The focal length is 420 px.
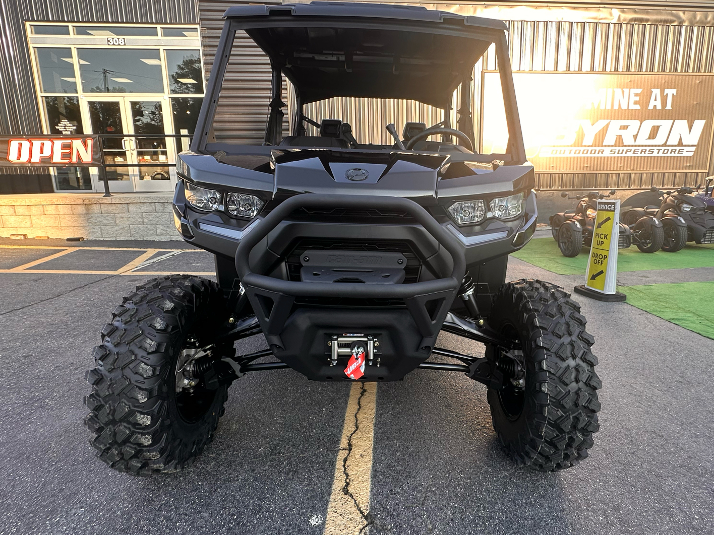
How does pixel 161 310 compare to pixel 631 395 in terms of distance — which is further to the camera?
pixel 631 395

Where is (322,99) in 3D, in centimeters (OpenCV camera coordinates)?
(-28, -148, 371)

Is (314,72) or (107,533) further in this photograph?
(314,72)

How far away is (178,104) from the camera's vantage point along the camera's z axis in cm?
1166

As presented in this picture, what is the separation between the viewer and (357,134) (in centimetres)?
993

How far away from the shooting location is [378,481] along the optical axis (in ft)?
6.78

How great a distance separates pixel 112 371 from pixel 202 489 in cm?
69

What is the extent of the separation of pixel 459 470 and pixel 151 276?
5.21m

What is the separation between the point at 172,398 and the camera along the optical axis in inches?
79.7

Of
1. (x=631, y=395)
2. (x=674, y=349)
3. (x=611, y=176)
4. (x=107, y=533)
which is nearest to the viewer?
(x=107, y=533)

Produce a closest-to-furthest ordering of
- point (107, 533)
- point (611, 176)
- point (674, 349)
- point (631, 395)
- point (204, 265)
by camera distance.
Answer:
1. point (107, 533)
2. point (631, 395)
3. point (674, 349)
4. point (204, 265)
5. point (611, 176)

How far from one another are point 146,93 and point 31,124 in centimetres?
288

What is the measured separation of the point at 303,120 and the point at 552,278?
4.11m

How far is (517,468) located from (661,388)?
151 cm

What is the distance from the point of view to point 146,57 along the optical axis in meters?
11.2

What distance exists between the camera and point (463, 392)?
9.42ft

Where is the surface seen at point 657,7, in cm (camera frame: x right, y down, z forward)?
(753, -651, 967)

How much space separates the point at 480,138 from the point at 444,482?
9131 mm

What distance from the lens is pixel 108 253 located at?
25.6 ft

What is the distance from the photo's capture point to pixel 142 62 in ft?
36.9

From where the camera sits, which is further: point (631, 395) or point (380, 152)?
point (631, 395)

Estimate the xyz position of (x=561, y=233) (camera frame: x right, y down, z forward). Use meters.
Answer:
(3.64, -0.60, 7.14)

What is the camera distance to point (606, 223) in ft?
15.5
